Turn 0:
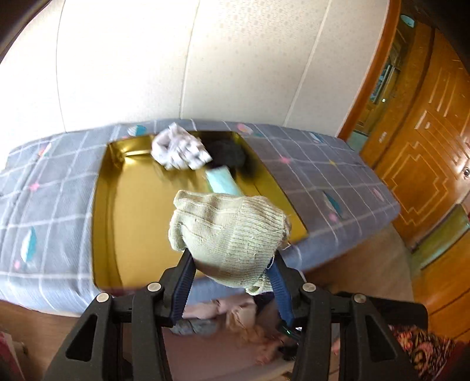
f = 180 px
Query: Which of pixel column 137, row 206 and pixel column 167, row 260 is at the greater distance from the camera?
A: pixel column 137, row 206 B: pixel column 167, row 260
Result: A
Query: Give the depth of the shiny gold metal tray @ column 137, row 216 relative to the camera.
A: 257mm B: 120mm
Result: A
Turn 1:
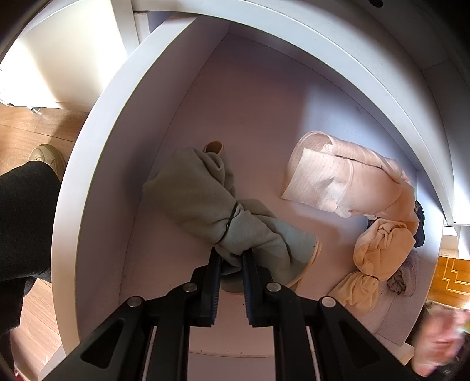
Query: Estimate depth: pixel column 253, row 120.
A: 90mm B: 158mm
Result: B
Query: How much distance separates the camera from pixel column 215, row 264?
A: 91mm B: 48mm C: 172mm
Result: A
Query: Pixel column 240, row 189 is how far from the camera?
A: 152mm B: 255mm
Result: A
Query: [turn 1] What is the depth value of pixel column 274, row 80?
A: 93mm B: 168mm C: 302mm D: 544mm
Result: B
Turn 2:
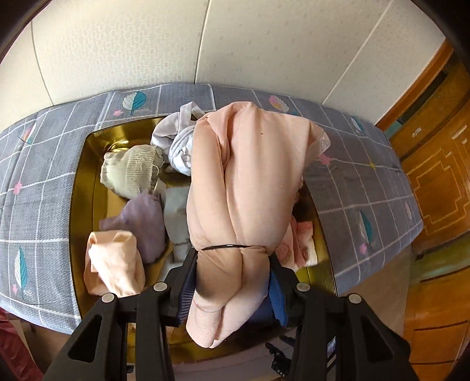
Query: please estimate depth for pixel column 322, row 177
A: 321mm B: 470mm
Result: A
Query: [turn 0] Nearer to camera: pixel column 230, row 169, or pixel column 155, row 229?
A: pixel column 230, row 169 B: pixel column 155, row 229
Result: B
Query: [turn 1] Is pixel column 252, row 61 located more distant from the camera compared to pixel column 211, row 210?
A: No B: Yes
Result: B
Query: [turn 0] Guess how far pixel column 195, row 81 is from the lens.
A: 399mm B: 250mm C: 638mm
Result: A
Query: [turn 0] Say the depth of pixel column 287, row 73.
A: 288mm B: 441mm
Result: B
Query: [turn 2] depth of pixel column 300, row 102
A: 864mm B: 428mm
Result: B
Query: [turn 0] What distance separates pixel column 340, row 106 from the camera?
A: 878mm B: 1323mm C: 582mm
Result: C
